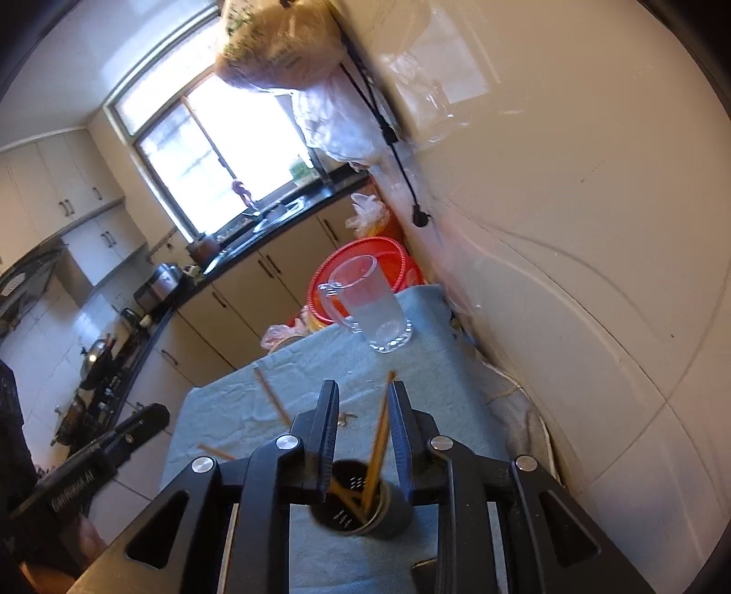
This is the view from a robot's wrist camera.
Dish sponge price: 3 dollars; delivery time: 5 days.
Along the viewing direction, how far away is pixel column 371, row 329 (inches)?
18.4
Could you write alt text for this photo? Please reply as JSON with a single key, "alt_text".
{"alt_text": "Tilted view of a kitchen from a gripper, with a glass mug and a dark holder on a table covered in blue cloth."}
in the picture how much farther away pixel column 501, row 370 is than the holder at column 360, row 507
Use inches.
12.1
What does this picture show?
A tilted view of a kitchen shows black gripper jaws over a blue-covered table holding a clear mug, some wooden sticks and a dark holder, with cabinets and a bright window behind.
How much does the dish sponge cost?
The dish sponge costs 3 dollars.
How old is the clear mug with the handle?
Can't tell from the photo.
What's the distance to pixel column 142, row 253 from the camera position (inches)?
70.2
